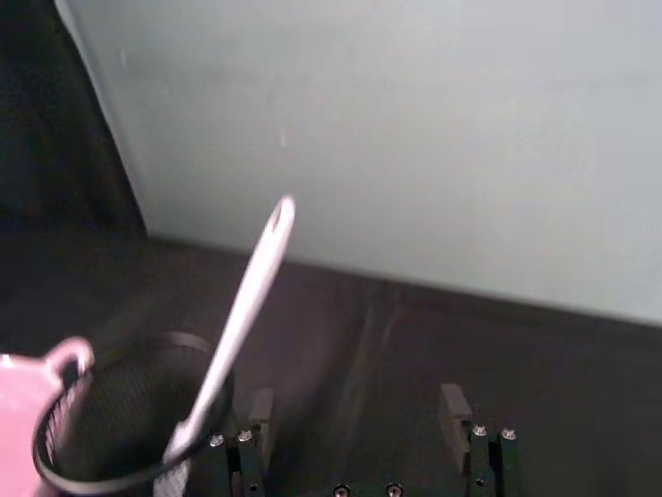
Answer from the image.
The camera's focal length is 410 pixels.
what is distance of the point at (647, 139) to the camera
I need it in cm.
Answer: 53.7 cm, roughly.
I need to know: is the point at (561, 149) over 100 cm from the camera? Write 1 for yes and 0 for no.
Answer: 0
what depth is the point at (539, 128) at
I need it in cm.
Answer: About 57.7 cm from the camera.
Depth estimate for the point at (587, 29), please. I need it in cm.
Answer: 49.9 cm, roughly.
